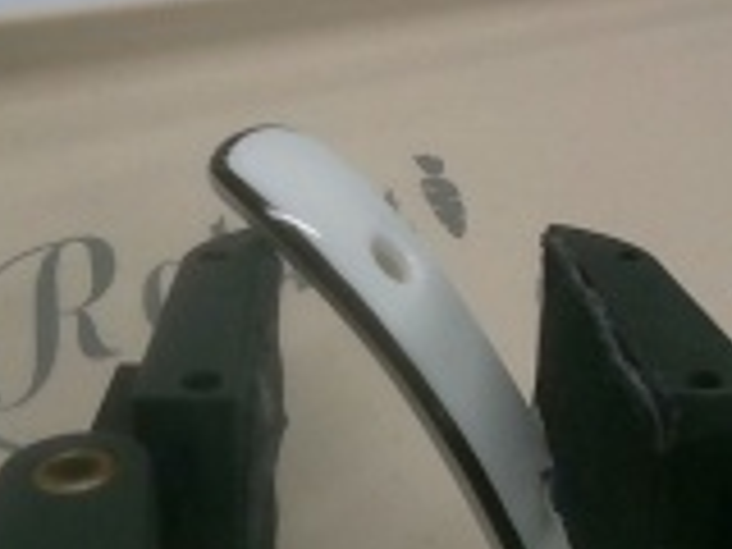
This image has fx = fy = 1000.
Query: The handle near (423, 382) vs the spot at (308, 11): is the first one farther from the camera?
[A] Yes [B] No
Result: B
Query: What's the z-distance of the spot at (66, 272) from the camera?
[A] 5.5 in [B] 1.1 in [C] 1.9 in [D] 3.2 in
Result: A
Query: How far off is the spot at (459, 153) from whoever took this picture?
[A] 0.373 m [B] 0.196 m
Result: B
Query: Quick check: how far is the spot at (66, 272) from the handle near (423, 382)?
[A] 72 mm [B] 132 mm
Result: A
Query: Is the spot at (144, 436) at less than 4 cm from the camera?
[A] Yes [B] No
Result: B
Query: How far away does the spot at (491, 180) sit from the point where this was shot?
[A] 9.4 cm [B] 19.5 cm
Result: B
